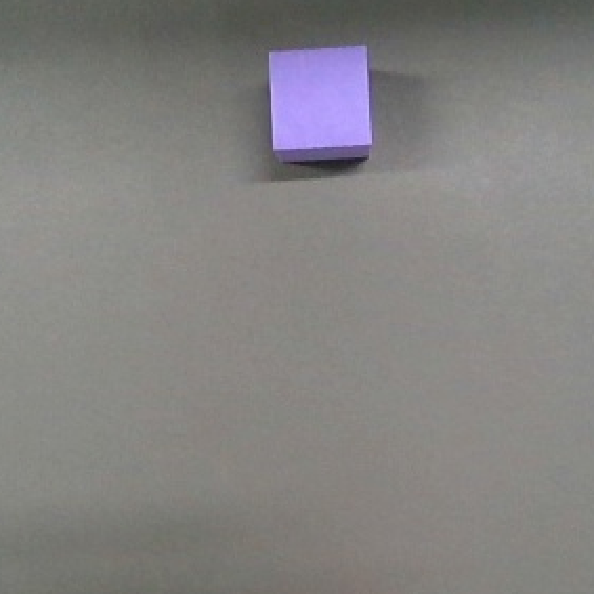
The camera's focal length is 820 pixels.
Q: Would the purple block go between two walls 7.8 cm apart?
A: Yes
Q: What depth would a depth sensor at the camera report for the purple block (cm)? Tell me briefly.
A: It's 50 cm away.
